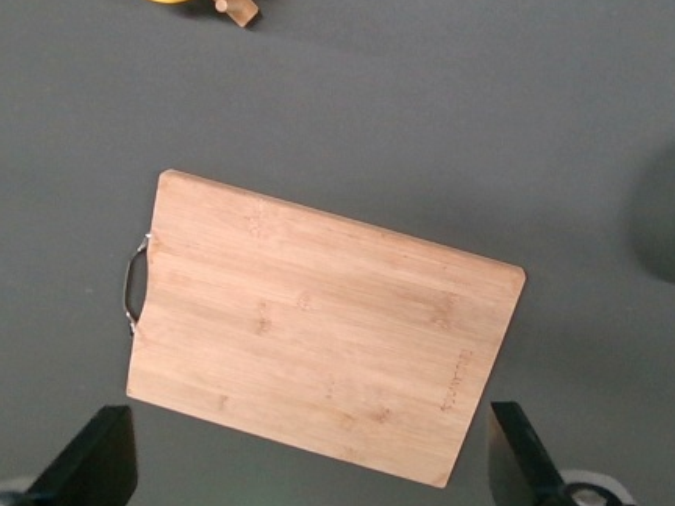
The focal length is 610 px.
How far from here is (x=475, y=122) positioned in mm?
492

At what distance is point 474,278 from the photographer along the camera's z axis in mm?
525

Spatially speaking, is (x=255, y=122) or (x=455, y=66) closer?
(x=455, y=66)

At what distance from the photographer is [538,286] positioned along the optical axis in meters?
0.534

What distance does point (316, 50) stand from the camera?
0.488 meters

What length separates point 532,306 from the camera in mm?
541

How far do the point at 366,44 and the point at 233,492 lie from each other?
0.475m

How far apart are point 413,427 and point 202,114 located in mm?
348

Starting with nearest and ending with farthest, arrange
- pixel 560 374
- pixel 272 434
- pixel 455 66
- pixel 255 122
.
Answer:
pixel 455 66
pixel 255 122
pixel 560 374
pixel 272 434

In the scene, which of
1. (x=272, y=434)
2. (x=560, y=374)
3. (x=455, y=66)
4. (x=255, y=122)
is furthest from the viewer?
(x=272, y=434)

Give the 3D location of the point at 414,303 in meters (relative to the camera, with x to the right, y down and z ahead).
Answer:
(0.069, 0.044, 0.540)

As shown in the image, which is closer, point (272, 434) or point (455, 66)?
point (455, 66)

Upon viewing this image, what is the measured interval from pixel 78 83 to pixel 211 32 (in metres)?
0.130

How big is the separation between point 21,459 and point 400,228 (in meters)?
0.493

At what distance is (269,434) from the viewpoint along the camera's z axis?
0.611m

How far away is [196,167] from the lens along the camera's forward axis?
536 millimetres

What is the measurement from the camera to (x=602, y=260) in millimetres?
519

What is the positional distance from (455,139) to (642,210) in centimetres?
16.9

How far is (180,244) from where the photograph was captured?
1.805 feet

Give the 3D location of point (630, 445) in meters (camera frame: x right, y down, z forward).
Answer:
(0.278, 0.183, 0.577)

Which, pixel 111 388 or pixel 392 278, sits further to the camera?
pixel 111 388

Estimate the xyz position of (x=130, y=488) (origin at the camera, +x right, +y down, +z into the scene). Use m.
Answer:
(-0.050, 0.057, 0.152)

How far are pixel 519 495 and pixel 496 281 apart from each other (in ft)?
1.355
